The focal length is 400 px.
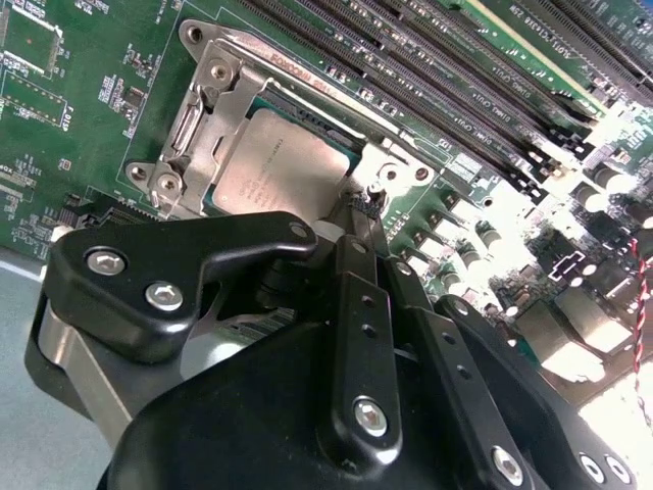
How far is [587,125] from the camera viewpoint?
0.14 meters

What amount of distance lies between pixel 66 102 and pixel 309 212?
95mm

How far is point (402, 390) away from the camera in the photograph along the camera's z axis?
0.08 meters

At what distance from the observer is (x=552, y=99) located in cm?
13.9

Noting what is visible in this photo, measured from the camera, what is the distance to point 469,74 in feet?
0.45

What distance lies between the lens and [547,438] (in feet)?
0.28

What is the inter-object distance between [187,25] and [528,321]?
0.19 metres

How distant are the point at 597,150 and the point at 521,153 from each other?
2.4cm

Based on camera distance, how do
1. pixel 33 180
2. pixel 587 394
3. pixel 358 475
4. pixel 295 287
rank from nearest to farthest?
pixel 358 475
pixel 295 287
pixel 33 180
pixel 587 394

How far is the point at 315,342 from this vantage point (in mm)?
83

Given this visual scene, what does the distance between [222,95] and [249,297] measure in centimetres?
7.0

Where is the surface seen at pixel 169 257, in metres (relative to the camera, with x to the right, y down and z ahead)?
(-0.031, 0.003, 0.081)

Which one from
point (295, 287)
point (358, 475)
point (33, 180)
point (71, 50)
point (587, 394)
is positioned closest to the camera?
point (358, 475)

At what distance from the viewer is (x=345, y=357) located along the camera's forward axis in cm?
7.3

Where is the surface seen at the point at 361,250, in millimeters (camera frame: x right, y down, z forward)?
(11, 2, 122)

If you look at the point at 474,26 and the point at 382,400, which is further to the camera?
the point at 474,26

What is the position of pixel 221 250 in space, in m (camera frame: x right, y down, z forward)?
(-0.023, 0.002, 0.091)

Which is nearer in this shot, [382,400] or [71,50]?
[382,400]

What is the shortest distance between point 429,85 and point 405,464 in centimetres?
11.8

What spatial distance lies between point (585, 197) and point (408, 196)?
0.229 ft

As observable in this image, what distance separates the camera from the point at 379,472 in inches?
2.41

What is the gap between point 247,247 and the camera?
96 millimetres

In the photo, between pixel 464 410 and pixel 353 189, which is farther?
pixel 353 189
